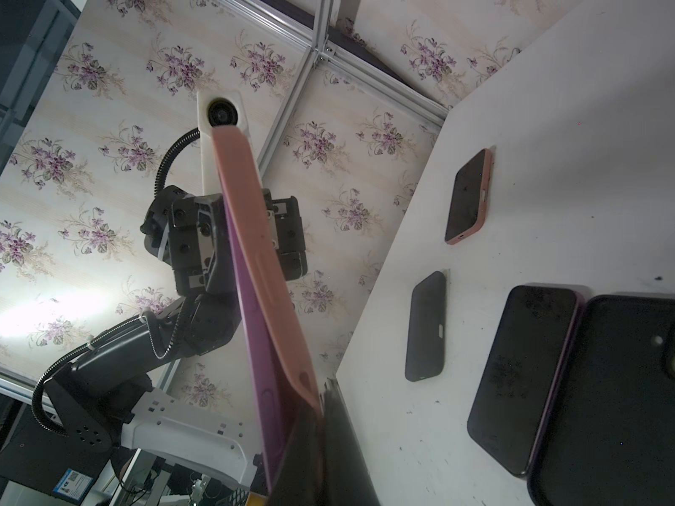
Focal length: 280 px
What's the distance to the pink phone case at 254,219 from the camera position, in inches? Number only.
3.7
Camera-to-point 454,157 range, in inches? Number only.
23.7
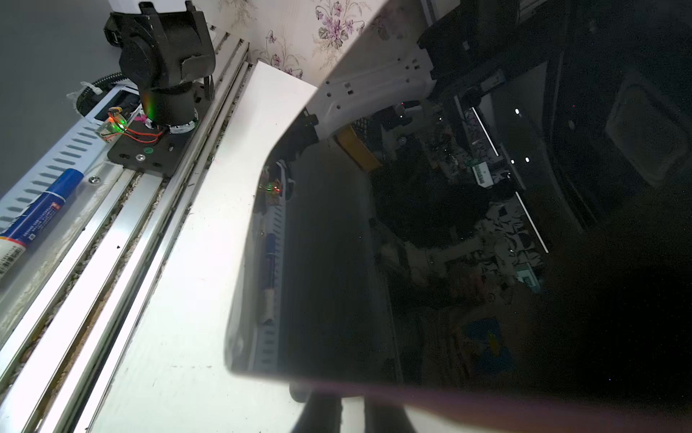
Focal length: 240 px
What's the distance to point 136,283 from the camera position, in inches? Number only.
10.1
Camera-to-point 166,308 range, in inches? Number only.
10.0
